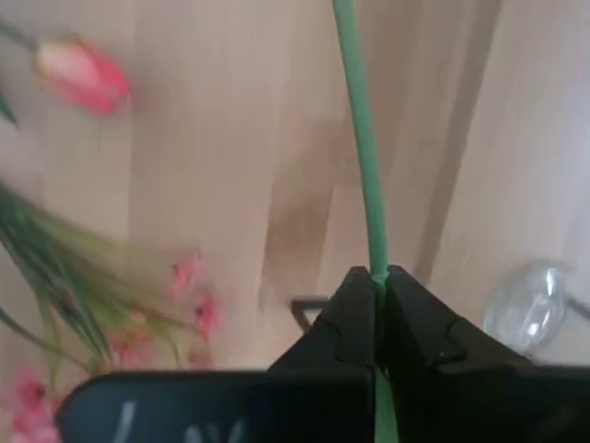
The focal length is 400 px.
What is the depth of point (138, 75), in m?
0.232
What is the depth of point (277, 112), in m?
0.269
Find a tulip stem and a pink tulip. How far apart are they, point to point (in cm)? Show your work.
Tulip stem: at (19, 37), depth ≈ 20.7 cm
Pink tulip: at (81, 74), depth ≈ 19.6 cm
Difference in the image plane ≈ 4.6 cm
Depth difference = 20.7 - 19.6 = 1.1 cm
Distance = √(difference in the image plane² + depth difference²) = √(4.6² + 1.1²) = 4.7 cm
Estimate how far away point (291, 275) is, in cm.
31.0
